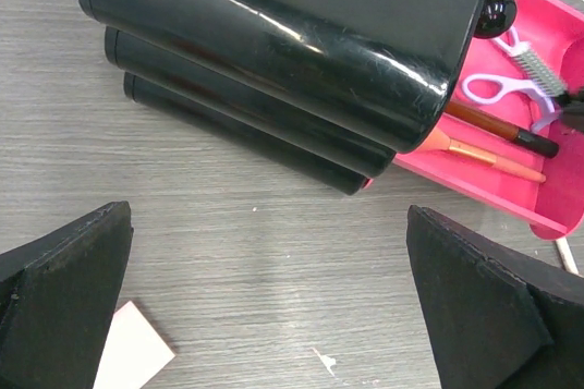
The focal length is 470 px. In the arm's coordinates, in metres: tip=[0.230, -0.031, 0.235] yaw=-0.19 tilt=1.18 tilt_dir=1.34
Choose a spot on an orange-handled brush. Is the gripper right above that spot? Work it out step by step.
Orange-handled brush: pixel (536, 178)
Going straight down, the gripper lands at: (242, 266)
Error right in the image: about 0.216 m
Error up in the image: about 0.062 m
Image right, in the arm's axes = (cos(yaw), sin(yaw)) = (cos(-0.19), sin(-0.19)) = (0.982, -0.189)
Image up, in the arm's axes = (-sin(yaw), cos(yaw)) = (0.189, 0.982)
Move = error right * image right + error up * image up = 0.216 * (0.982, -0.189) + 0.062 * (0.189, 0.982) = (0.224, 0.020) m
Goal = tip + move = (0.230, -0.031) + (0.224, 0.020) = (0.454, -0.011) m
Length of the move = sqrt(0.224^2 + 0.020^2) = 0.225 m
Lined up (within 0.02 m)? 0.225 >= 0.02, so no
